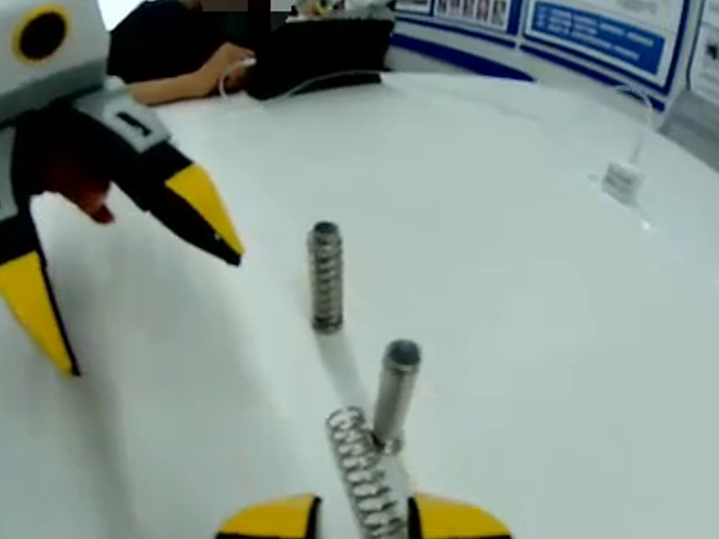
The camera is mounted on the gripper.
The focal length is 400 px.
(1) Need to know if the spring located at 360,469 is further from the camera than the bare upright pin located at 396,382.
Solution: Yes
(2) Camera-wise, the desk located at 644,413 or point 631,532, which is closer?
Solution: Point 631,532
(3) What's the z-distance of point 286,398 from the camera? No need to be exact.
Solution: 165mm
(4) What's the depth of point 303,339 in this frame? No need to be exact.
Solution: 192mm
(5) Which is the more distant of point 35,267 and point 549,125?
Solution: Point 549,125
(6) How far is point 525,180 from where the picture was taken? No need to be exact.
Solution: 358mm
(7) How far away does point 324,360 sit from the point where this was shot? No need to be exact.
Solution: 183mm
